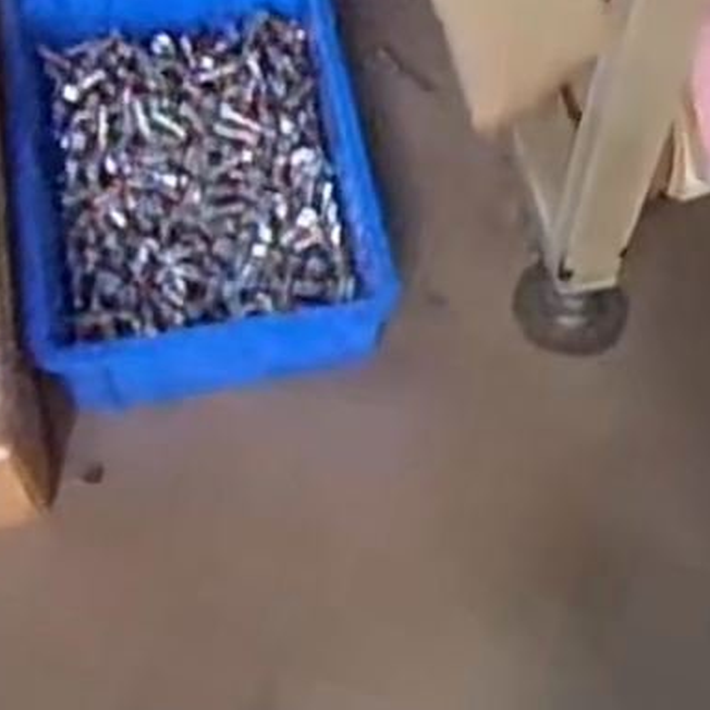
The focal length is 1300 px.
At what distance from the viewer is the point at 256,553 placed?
0.72 m

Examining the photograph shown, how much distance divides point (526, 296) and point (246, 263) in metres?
0.17

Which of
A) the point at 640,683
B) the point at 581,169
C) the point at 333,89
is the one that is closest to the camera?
the point at 640,683

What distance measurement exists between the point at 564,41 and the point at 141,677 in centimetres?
42.7

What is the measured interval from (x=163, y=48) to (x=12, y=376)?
0.866 feet

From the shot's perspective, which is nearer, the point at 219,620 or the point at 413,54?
the point at 219,620

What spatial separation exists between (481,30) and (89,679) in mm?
436

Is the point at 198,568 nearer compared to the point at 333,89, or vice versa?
the point at 198,568

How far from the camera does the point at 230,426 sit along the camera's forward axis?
2.448ft

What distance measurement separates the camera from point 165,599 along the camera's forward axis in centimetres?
70.0

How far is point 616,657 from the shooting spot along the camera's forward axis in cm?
67.5

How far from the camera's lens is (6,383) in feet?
2.12

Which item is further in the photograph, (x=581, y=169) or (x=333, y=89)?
(x=333, y=89)

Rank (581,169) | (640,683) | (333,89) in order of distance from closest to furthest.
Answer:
(640,683) → (581,169) → (333,89)

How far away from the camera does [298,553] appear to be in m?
0.72

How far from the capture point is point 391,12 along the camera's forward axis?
889 mm

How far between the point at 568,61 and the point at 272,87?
7.45 inches

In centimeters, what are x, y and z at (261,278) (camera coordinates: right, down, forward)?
(-5.6, -4.7, 78.9)

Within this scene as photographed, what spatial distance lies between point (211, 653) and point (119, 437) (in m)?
0.13

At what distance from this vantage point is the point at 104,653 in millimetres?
681

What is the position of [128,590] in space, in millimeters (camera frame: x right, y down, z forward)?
(-118, 123, 699)

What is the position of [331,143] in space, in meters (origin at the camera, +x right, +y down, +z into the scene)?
(-0.015, -0.133, 0.815)

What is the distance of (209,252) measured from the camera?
789mm
